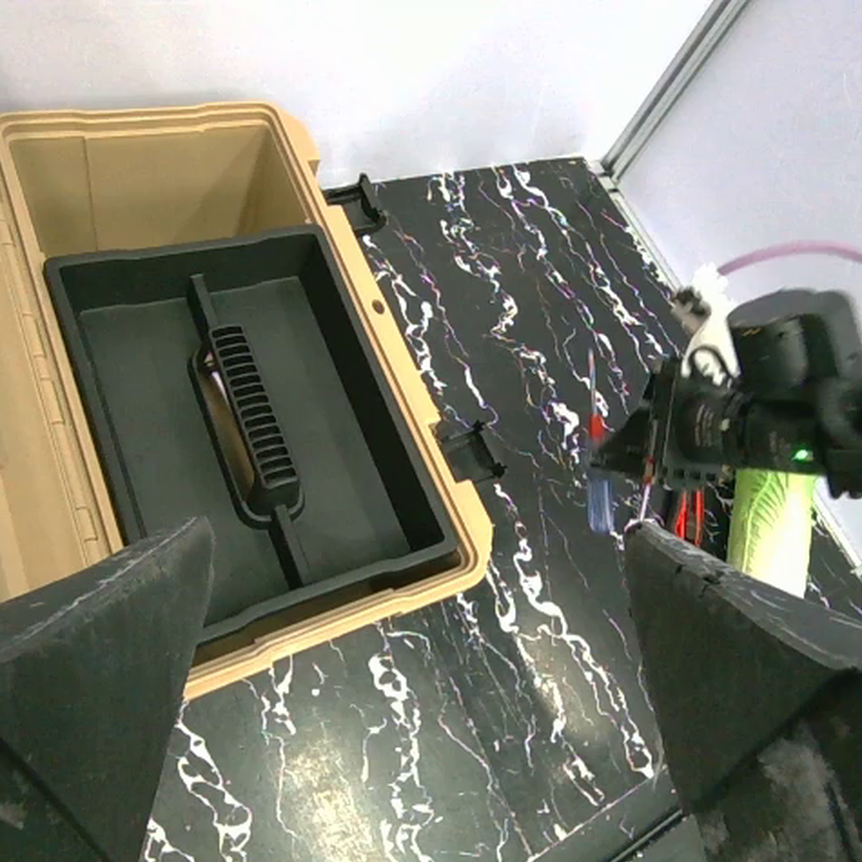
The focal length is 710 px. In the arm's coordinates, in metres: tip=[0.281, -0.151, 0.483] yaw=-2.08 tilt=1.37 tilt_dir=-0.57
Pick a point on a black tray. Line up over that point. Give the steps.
Black tray: at (345, 509)
Spot straight below the gripper: (229, 741)
Offset right in the picture ≈ 0.052 m
Offset up in the picture ≈ 0.149 m
Picture right, in the arm's axes = (cos(yaw), sin(yaw)) = (cos(-2.08), sin(-2.08)) = (-0.487, -0.873)
Picture up, in the arm's axes = (-sin(yaw), cos(yaw)) = (0.873, -0.487)
Move = offset right · picture right + offset up · picture up = 0.052 · (-0.487, -0.873) + 0.149 · (0.873, -0.487) = (0.105, -0.118) m
New position = tip + move = (0.281, -0.151) + (0.105, -0.118) = (0.386, -0.269) m
Distance to move = √(0.105² + (-0.118)²) = 0.158 m
Lined up before the move (within 0.02 m)? 0.158 ≥ 0.02, so no
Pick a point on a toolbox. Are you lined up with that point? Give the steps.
Toolbox: at (117, 322)
Spot straight below the gripper: (229, 741)
Offset right in the picture ≈ -0.131 m
Offset up in the picture ≈ 0.270 m
Picture right, in the arm's axes = (cos(yaw), sin(yaw)) = (cos(-2.08), sin(-2.08)) = (-0.487, -0.873)
Picture up, in the arm's axes = (-sin(yaw), cos(yaw)) = (0.873, -0.487)
Move = offset right · picture right + offset up · picture up = -0.131 · (-0.487, -0.873) + 0.270 · (0.873, -0.487) = (0.300, -0.017) m
New position = tip + move = (0.281, -0.151) + (0.300, -0.017) = (0.581, -0.168) m
Distance to move = √(0.300² + (-0.017)²) = 0.300 m
Lined up (within 0.02 m)? 0.300 ≥ 0.02, so no
